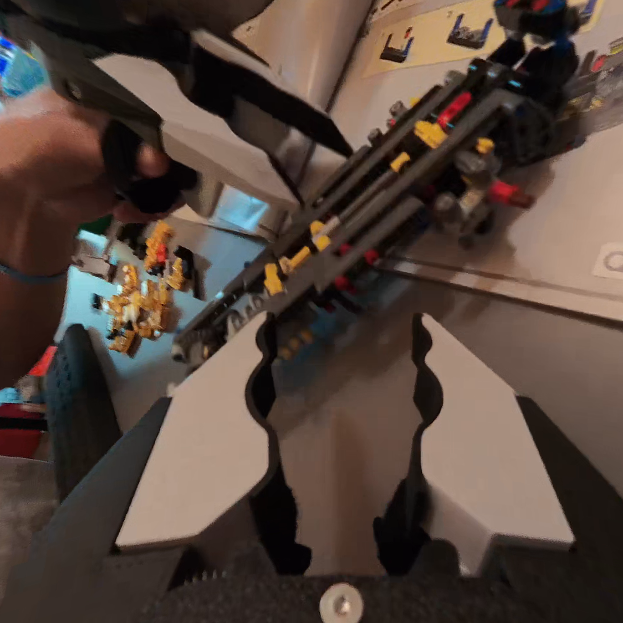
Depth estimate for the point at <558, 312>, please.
0.133 m.

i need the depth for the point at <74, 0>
0.196 m.

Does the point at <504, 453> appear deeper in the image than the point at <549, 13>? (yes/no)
No.

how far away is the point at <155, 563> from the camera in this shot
0.057 m.

